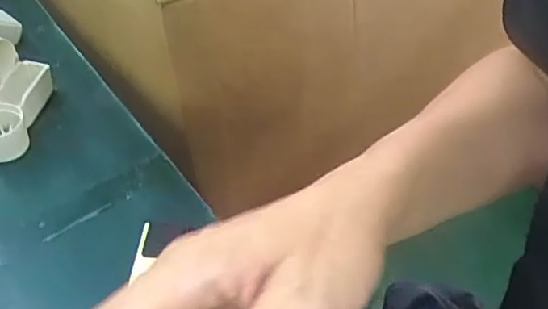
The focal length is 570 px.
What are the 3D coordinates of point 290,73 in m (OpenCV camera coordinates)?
(0.016, -0.081, 0.568)

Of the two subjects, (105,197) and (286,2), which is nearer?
(105,197)

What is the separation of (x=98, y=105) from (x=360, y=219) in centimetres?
34.6

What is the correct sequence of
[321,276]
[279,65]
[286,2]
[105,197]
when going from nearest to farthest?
1. [321,276]
2. [105,197]
3. [286,2]
4. [279,65]

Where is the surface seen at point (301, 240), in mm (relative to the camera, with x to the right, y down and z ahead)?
(11, 34, 224)

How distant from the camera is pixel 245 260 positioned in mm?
217

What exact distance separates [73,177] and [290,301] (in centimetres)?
31.3

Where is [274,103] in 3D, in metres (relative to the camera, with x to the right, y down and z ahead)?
(0.001, -0.053, 0.590)

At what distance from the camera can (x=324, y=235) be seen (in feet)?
0.747

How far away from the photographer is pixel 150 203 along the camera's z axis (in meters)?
0.443

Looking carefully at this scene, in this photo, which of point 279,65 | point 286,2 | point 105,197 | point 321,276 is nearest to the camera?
point 321,276

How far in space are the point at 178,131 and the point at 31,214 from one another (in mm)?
176

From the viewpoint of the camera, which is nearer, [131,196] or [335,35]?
[131,196]

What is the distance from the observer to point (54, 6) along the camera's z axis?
66.5 centimetres

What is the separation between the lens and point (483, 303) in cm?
57.8

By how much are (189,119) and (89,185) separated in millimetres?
126

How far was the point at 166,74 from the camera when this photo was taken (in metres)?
0.505

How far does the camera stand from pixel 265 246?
0.220m

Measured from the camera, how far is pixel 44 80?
504 millimetres

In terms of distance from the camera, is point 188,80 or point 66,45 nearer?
point 188,80

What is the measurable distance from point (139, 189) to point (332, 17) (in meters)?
0.242

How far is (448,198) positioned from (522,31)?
0.115 metres

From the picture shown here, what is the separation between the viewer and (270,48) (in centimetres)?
53.1
